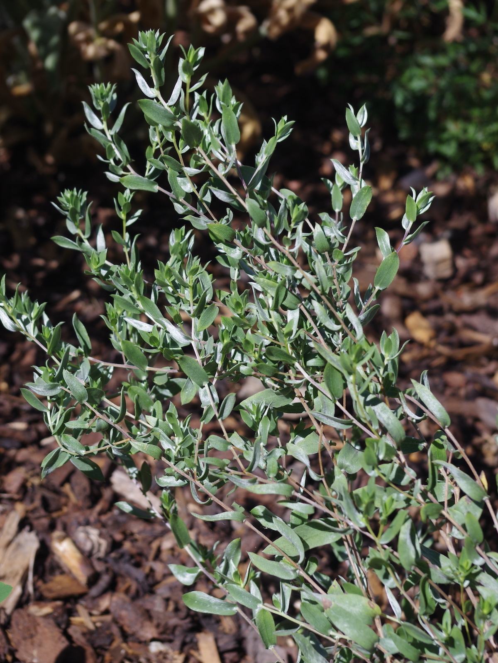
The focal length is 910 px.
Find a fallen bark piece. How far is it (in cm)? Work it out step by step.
Pixel: (72, 557)
Edge pixels: (53, 533), (88, 580)
Size in the image = √((88 - 53)² + (580 - 533)²) = 59 px
Real size ≈ 4.5 cm
Depth = focal length × real size / size in the image = 910 × 4.5 / 59 = 69.4 cm
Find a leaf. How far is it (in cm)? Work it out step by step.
Pixel: (263, 487)
Edge pixels: (230, 480), (291, 492)
Size in the image = √((291 - 230)² + (492 - 480)²) = 62 px
Real size ≈ 2.9 cm
Depth = focal length × real size / size in the image = 910 × 2.9 / 62 = 42.6 cm
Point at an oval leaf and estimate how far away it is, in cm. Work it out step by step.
Pixel: (208, 604)
Edge pixels: (182, 597), (236, 611)
Size in the image = √((236 - 182)² + (611 - 597)²) = 56 px
Real size ≈ 2.8 cm
Depth = focal length × real size / size in the image = 910 × 2.8 / 56 = 45.5 cm
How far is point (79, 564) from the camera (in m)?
0.688
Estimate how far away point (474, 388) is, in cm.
87.7
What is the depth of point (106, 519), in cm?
72.6
